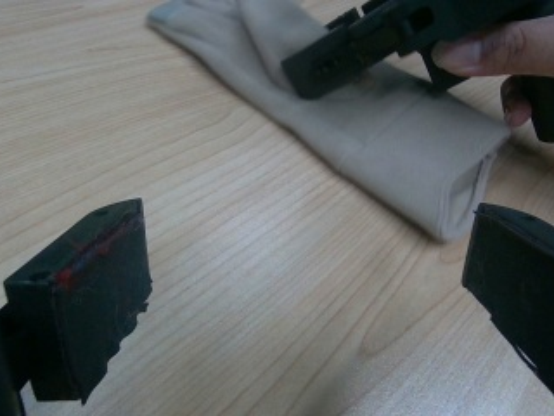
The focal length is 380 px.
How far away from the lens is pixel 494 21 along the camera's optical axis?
16.2 centimetres

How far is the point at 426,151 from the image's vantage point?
0.18m

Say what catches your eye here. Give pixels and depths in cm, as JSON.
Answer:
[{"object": "pale wooden table", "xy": [191, 234], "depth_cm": 15.1}, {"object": "folded beige fabric glove", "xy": [388, 137], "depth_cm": 18.8}]

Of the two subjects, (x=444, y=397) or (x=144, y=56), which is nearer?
(x=444, y=397)

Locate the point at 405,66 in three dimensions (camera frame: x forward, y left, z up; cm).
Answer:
(26.6, -9.1, 10.0)

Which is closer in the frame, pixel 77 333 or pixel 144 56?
pixel 77 333

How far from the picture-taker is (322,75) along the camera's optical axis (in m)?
0.19

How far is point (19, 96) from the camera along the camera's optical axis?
7.48 inches

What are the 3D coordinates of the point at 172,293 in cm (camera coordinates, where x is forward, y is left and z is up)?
(13.4, 3.7, -3.1)

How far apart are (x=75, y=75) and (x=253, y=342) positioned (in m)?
0.18

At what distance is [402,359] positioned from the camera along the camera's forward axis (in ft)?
0.43

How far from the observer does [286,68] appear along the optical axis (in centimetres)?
19.8

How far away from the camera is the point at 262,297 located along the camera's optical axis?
13.8 centimetres

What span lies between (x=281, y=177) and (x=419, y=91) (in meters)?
0.09

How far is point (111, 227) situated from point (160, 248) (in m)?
0.07

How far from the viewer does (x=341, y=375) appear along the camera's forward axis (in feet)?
0.41

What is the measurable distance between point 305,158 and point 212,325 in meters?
0.10

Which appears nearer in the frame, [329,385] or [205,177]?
[329,385]
